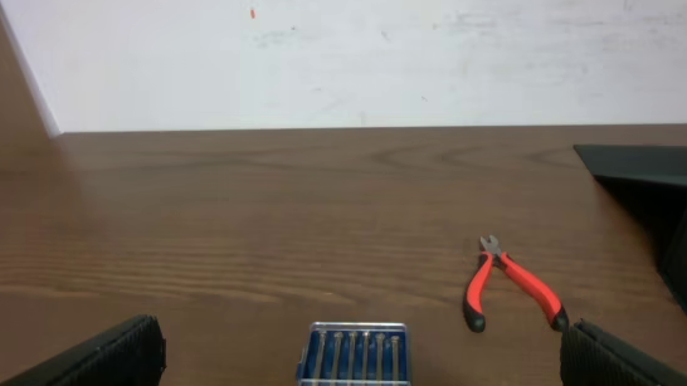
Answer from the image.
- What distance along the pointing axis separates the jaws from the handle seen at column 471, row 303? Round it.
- 17 centimetres
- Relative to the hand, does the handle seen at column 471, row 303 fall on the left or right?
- right
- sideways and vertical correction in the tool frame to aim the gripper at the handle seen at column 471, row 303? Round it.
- 8 centimetres right, 13 centimetres down
